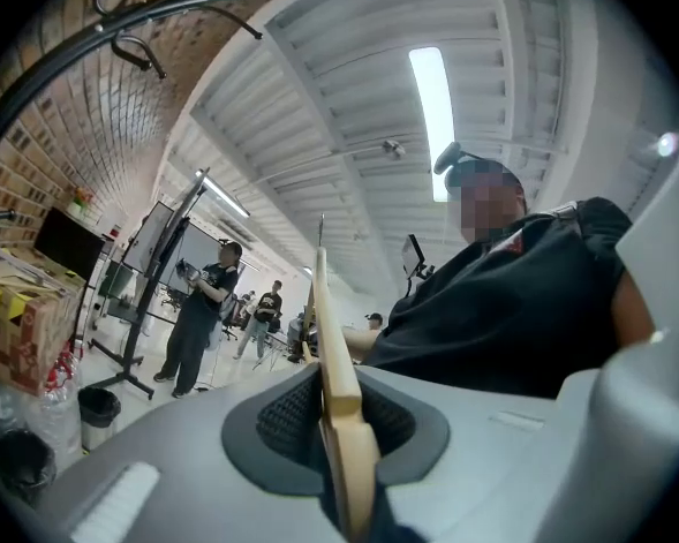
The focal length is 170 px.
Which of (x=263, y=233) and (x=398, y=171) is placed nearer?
(x=398, y=171)

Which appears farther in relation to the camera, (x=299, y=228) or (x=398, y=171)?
(x=299, y=228)

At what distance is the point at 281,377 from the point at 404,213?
2.439 m

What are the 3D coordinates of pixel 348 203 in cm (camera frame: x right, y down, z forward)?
(13.2, -93.8, 233.3)

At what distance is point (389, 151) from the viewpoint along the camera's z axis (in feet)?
3.824

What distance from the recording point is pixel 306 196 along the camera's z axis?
2456 mm

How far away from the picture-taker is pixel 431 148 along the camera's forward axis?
3.159 feet

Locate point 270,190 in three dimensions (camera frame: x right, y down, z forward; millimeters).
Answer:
(-1034, -1238, 2417)

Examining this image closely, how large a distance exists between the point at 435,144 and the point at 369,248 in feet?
7.228

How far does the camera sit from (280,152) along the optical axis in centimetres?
187.8

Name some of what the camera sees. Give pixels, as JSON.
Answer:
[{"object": "hanger", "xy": [338, 377]}]

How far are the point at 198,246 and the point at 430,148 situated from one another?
7.470 ft

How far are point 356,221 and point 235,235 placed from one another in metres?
3.202

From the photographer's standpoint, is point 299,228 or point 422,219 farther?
point 299,228

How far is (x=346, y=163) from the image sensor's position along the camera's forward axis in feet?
5.265

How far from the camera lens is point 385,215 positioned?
7.593 feet

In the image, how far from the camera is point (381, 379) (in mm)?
78

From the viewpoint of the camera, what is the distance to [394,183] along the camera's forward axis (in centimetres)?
183.7
